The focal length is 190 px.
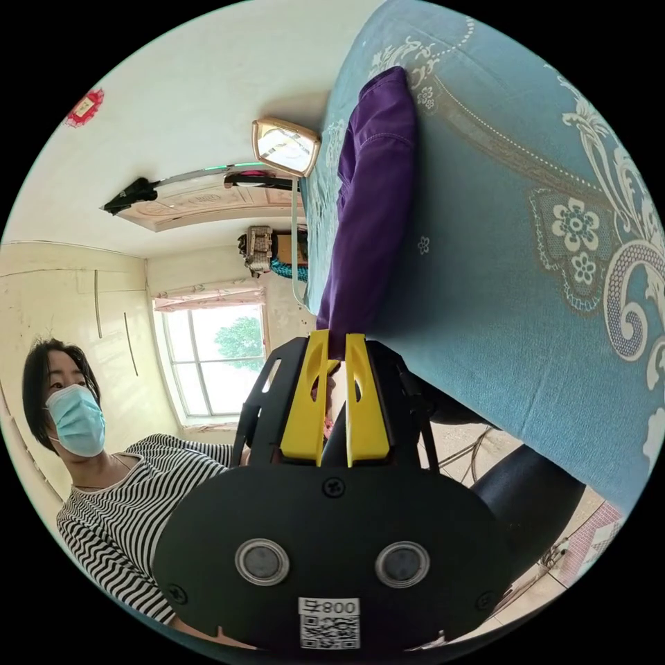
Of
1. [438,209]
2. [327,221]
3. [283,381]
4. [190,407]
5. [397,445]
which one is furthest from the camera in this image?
[190,407]

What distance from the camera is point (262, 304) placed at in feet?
7.830

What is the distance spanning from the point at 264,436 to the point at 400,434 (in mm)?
49

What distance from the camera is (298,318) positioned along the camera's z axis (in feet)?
8.466

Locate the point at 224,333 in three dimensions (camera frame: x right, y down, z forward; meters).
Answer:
(-1.610, -0.078, 2.566)

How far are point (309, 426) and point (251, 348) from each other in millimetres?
2915

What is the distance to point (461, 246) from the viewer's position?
0.382 feet

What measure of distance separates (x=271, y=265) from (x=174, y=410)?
9.762ft

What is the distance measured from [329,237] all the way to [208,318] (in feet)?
8.743

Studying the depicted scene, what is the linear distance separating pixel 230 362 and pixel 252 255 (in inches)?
69.11

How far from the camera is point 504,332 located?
93mm

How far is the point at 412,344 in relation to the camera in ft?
0.630

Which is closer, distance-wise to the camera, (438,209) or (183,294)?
(438,209)

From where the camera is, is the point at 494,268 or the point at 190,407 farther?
the point at 190,407

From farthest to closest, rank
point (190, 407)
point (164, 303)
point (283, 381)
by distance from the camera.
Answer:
point (190, 407)
point (164, 303)
point (283, 381)

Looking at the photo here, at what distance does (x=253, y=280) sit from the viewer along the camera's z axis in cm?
227.6

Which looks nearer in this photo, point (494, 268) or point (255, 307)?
point (494, 268)

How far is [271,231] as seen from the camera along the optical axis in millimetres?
1651

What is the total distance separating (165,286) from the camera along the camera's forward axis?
2.023 meters

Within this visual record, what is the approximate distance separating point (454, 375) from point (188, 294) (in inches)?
113.53

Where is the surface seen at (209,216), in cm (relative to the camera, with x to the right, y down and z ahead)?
(-110.2, -107.4, 130.1)

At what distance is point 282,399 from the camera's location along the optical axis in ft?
0.248

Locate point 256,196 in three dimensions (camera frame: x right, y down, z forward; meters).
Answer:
(-0.577, -1.048, 1.143)
